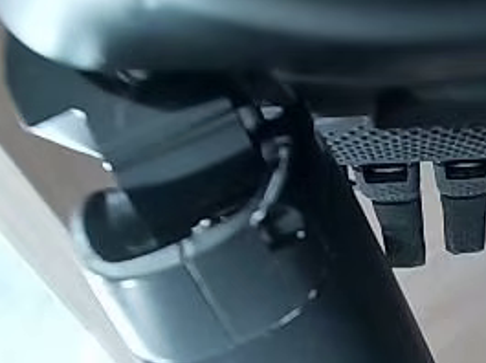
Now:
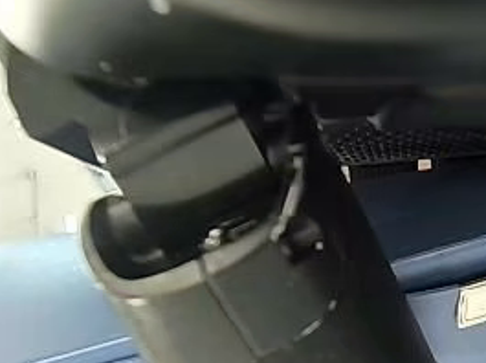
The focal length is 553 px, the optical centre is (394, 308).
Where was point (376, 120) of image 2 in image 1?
on the gripper
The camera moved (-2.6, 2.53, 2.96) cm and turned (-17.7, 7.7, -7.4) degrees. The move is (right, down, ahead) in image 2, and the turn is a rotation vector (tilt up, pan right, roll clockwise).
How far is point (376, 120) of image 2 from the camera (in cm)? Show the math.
In image 1: it moves with the camera, so can't triangulate
Depth by eye ≈ 6.7 cm
